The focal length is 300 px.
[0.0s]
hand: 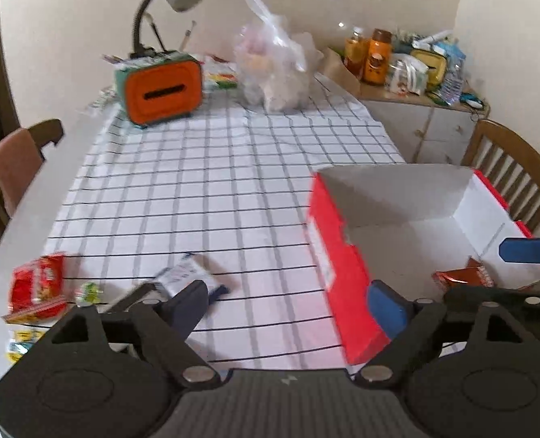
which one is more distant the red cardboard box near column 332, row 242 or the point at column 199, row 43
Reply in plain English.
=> The point at column 199, row 43 is deeper.
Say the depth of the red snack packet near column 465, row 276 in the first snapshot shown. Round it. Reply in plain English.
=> It's 0.33 m away.
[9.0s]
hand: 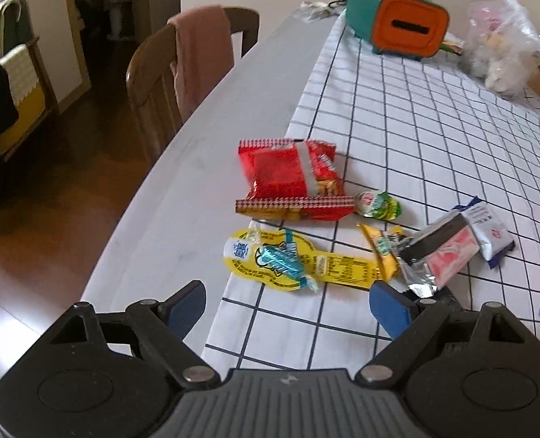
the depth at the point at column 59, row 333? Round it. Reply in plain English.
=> 0.07 m, roughly.
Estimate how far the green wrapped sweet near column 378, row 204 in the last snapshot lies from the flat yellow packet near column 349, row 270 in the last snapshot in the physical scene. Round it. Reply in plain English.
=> Straight line: 0.08 m.
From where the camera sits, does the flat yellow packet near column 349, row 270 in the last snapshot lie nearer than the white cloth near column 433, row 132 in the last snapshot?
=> yes
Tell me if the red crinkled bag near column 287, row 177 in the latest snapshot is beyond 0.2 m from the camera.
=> yes
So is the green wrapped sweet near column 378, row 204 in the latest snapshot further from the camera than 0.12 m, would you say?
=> yes
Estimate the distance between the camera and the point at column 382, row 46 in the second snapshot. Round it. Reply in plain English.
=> The point at column 382, row 46 in the second snapshot sits about 0.52 m away.
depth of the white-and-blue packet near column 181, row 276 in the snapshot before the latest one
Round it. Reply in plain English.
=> Close to 0.35 m.
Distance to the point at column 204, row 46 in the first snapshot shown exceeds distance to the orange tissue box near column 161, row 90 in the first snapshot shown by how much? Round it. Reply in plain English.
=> By about 0.33 m.
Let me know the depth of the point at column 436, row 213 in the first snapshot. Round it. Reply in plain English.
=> The point at column 436, row 213 in the first snapshot sits about 0.46 m away.
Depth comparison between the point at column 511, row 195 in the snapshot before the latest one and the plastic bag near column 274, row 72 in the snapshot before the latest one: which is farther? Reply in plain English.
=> The more distant is the point at column 511, row 195 in the snapshot before the latest one.
